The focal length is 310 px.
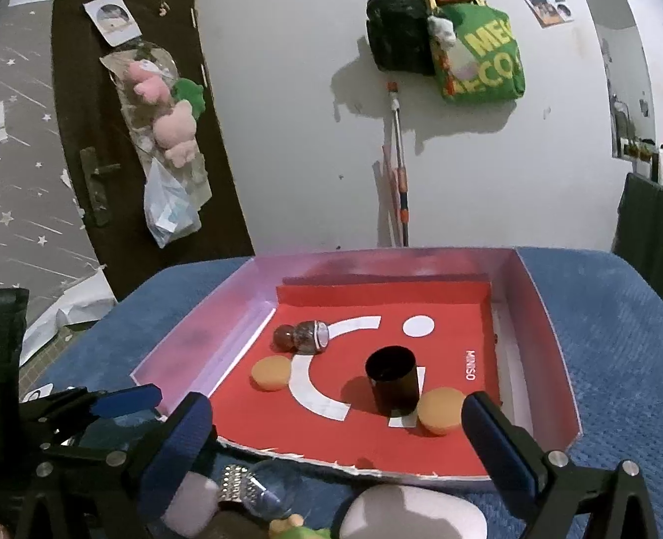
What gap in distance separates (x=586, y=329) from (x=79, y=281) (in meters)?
1.023

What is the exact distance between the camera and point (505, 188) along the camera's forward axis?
3.475 feet

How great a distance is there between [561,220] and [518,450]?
4.474ft

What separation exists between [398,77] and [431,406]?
1.179 m

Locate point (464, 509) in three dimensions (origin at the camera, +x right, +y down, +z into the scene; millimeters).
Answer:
(72, 126, 113)

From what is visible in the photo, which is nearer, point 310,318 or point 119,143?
point 310,318

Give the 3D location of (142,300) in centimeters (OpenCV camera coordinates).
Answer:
(-38.3, 5.2, 52.8)

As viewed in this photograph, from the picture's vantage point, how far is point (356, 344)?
0.296 metres

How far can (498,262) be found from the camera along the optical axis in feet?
0.923

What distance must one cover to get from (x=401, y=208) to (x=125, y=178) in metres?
0.987

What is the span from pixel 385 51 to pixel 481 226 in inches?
31.17

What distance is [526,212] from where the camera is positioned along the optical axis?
42.05 inches

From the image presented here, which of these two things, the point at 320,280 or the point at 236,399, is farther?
the point at 320,280

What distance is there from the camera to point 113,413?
0.159m

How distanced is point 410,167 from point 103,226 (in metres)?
1.121

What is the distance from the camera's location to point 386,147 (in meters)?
1.140

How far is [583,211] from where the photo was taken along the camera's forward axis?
962 mm

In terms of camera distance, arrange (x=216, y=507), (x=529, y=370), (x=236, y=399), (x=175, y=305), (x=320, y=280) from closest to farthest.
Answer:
1. (x=216, y=507)
2. (x=529, y=370)
3. (x=236, y=399)
4. (x=320, y=280)
5. (x=175, y=305)

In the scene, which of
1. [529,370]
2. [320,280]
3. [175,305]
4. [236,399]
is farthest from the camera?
[175,305]

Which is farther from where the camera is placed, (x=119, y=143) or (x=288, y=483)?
(x=119, y=143)

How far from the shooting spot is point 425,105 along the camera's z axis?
3.332ft

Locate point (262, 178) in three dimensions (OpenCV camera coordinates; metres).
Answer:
(-0.319, -0.430, 1.362)

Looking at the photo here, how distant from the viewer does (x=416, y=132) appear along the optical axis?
1.077 m
